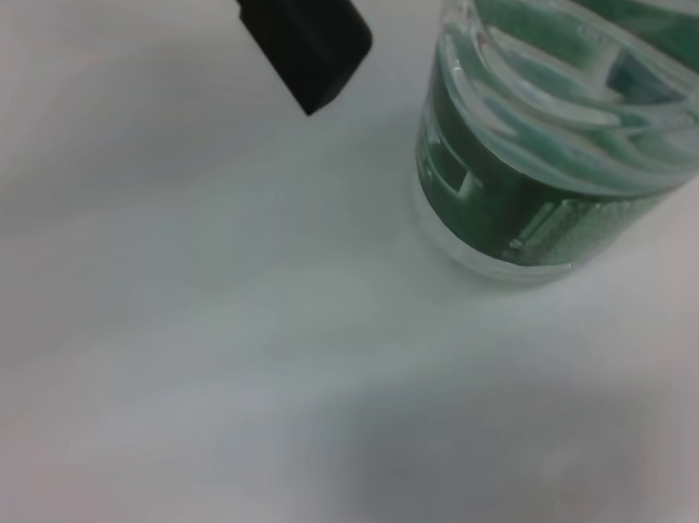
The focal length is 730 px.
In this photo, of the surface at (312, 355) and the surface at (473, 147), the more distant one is the surface at (312, 355).
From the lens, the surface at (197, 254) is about 21.0 cm away.
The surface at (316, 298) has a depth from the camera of 20.7 cm.
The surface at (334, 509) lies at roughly 19.3 cm from the camera.
